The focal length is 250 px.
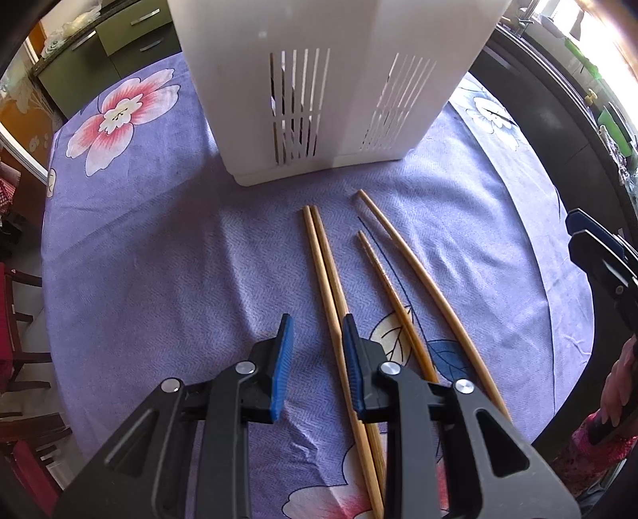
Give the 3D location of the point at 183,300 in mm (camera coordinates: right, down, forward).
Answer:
(-80, 23, 131)

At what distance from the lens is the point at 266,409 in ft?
0.21

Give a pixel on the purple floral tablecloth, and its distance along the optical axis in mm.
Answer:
(159, 260), 135 mm

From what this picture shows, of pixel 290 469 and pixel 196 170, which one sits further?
pixel 196 170

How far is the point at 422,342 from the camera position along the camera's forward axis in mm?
138

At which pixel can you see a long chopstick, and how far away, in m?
[422, 279], 0.145 m

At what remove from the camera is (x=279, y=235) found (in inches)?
5.78

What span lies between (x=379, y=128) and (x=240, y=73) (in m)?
0.09

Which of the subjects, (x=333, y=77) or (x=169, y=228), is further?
(x=169, y=228)

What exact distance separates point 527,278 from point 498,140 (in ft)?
0.54

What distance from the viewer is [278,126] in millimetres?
106

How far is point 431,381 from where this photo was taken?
0.13 meters

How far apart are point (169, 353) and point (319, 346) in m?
0.09

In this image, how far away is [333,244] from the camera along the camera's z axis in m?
0.15

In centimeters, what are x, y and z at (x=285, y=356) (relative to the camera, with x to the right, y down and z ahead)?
(-1.3, 3.9, 9.5)

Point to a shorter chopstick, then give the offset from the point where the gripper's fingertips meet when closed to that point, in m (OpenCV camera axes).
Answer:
(382, 279), offset (0.040, -0.024, 0.014)

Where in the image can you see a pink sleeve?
(585, 450)

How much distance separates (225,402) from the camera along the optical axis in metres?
0.06

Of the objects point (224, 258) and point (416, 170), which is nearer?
point (224, 258)

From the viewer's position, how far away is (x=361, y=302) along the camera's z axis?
5.53 inches

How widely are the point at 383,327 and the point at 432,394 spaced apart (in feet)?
0.23
